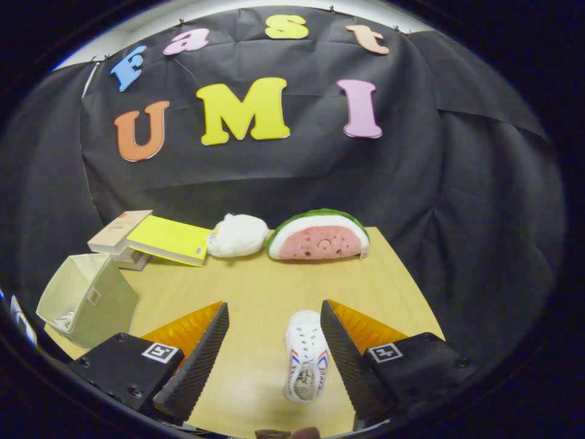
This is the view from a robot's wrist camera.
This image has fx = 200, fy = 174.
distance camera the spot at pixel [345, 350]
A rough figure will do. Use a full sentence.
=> The range from the camera to the spot at pixel [345, 350] is 8 centimetres.
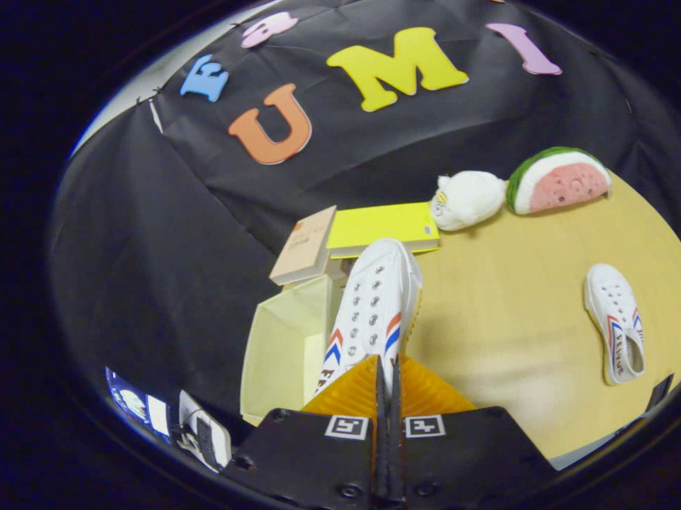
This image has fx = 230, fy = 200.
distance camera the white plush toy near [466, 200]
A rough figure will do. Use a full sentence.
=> The range from the camera to the white plush toy near [466, 200] is 43 centimetres.
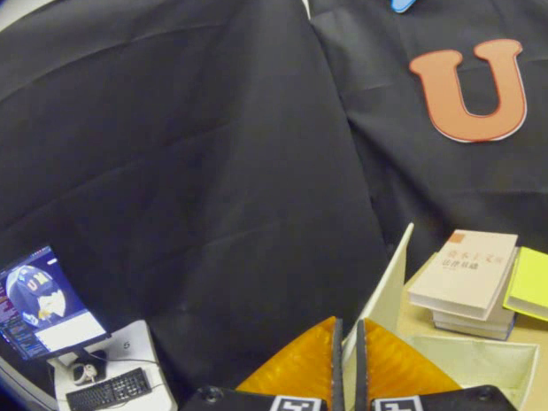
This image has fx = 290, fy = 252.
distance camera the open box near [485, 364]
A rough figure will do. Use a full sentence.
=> The range from the camera to the open box near [485, 364] is 25 centimetres.
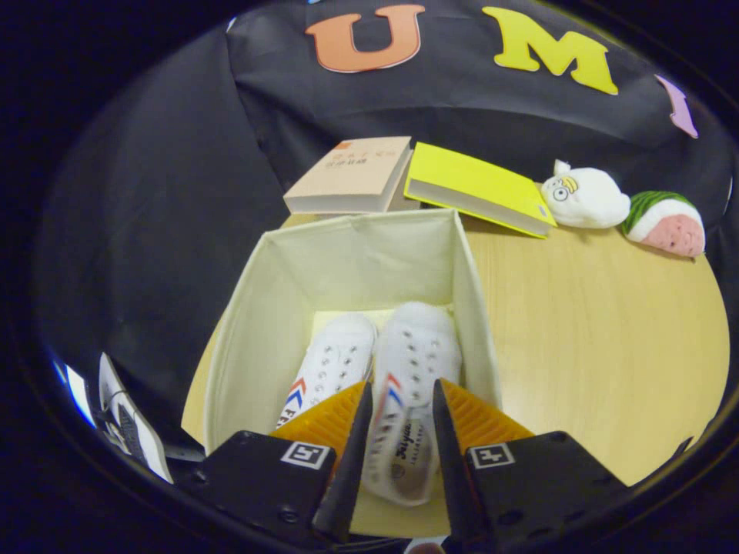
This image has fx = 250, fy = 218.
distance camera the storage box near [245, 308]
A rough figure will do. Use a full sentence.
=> The range from the camera to the storage box near [245, 308] is 22 centimetres.
